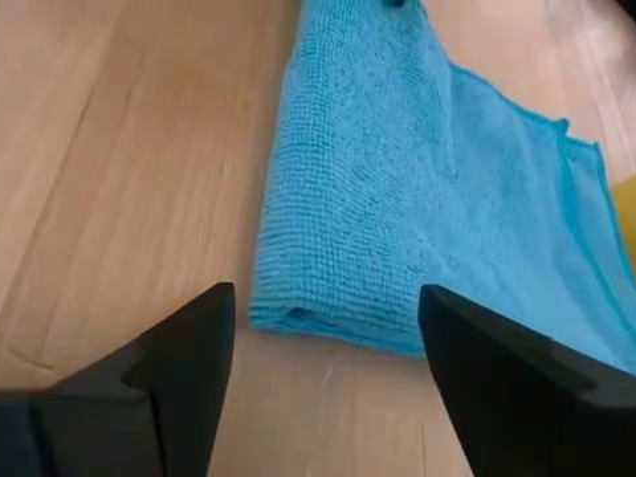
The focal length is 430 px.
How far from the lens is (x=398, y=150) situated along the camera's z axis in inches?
6.37

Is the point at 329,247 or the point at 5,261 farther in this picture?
the point at 329,247

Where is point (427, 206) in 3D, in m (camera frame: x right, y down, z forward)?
(0.040, -0.012, 0.163)

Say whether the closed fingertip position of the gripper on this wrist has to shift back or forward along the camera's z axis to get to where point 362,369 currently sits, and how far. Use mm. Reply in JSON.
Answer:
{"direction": "forward", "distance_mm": 29}

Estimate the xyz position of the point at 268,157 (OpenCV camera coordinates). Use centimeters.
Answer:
(-1.7, -2.8, 14.5)

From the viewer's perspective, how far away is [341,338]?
0.418 ft

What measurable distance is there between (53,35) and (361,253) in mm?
106

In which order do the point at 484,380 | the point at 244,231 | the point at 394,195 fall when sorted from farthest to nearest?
the point at 394,195
the point at 244,231
the point at 484,380

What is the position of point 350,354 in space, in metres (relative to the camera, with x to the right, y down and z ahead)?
(0.010, 0.037, 0.138)

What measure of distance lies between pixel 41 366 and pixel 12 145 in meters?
0.052

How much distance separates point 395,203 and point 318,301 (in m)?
0.052

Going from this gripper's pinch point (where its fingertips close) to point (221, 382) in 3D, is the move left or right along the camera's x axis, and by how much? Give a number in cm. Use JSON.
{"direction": "left", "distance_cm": 2.2}

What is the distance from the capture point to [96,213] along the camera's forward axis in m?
0.102

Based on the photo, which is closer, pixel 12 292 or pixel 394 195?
pixel 12 292

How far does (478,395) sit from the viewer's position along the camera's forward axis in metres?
0.078

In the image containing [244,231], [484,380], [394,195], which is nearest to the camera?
[484,380]

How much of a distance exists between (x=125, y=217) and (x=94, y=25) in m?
0.061

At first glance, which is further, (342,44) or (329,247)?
(342,44)

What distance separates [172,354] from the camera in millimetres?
68

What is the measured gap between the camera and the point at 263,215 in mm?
128

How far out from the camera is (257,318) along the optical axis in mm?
115

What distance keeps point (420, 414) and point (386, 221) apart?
0.065 meters

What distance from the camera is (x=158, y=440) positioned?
0.209 feet

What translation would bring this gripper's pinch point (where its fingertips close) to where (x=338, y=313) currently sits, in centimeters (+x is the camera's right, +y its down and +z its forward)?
(0.6, 0.2, 0.9)

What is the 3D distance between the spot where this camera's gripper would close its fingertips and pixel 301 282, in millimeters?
9

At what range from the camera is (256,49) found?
0.160 metres

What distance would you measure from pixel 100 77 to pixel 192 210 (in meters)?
0.046
